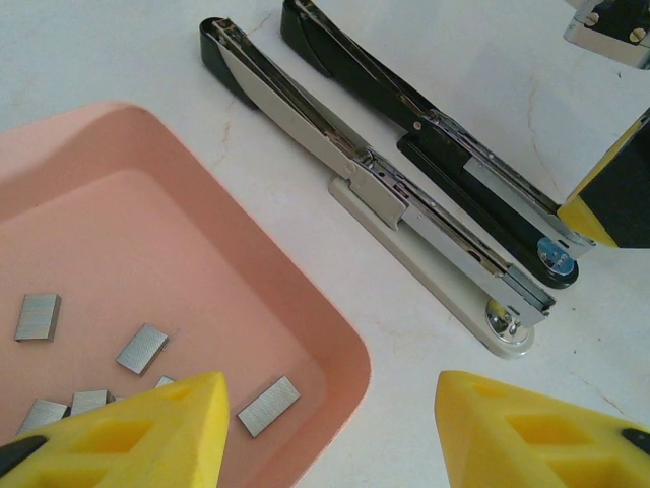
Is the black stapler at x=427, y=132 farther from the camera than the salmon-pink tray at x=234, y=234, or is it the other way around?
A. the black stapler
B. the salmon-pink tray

A.

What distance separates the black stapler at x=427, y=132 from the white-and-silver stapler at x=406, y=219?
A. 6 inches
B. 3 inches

B.

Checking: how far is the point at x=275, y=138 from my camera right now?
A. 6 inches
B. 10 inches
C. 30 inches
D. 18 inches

B.

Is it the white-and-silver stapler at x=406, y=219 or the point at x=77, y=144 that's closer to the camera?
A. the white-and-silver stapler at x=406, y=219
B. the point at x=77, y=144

B.

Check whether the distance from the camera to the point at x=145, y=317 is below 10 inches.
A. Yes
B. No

A.

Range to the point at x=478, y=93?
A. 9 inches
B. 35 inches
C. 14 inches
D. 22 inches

C.

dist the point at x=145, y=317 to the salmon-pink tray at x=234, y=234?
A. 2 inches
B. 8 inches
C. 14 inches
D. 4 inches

A.

